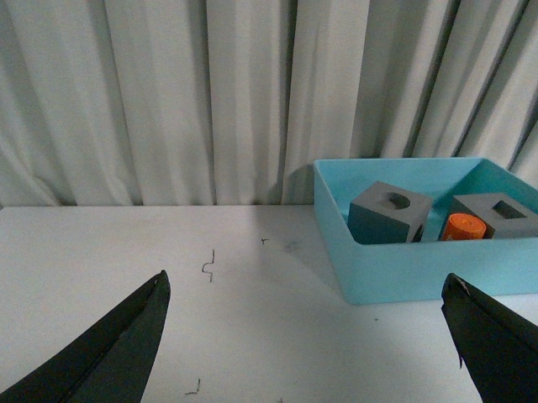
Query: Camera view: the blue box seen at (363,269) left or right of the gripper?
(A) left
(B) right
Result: B
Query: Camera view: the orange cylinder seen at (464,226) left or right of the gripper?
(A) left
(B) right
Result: B
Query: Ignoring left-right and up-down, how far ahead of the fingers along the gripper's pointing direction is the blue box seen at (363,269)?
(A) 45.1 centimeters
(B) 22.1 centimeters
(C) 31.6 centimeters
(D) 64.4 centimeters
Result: B
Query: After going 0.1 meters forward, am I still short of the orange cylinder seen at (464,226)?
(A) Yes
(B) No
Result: A
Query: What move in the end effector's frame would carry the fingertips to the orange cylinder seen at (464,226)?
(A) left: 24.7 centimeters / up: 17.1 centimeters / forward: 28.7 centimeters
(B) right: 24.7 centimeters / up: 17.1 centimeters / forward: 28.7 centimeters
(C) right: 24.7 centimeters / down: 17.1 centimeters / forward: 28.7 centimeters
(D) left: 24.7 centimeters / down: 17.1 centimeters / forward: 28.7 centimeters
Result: C
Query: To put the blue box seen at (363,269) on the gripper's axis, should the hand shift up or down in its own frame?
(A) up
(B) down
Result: B
